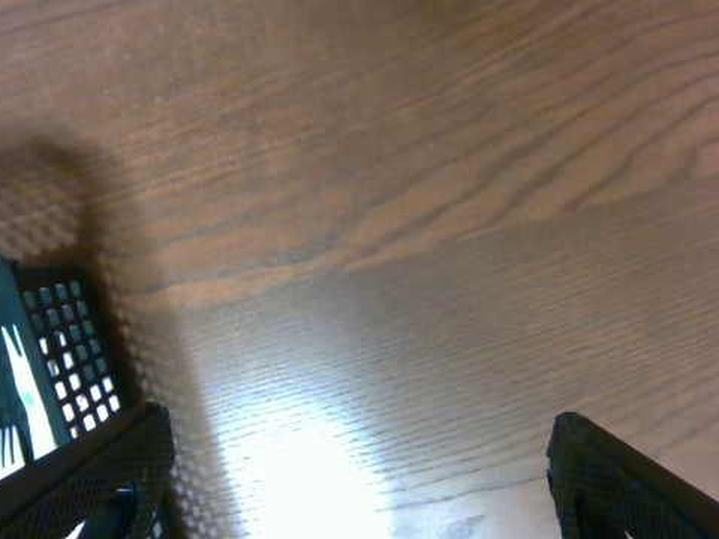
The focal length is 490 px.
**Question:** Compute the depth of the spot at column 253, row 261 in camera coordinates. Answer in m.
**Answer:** From the viewpoint of this photo, the spot at column 253, row 261 is 0.309 meters away.

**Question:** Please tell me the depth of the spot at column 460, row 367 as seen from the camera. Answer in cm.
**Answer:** The depth of the spot at column 460, row 367 is 31.3 centimeters.

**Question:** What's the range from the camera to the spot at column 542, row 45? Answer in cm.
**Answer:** The spot at column 542, row 45 is at a depth of 29.0 centimeters.

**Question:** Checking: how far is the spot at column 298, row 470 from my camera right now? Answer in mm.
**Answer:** The spot at column 298, row 470 lies at roughly 323 millimeters from the camera.

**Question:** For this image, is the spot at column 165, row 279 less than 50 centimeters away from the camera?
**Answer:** Yes

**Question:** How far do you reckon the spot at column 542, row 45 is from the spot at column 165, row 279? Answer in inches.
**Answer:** The straight-line distance between the spot at column 542, row 45 and the spot at column 165, row 279 is 10.8 inches.

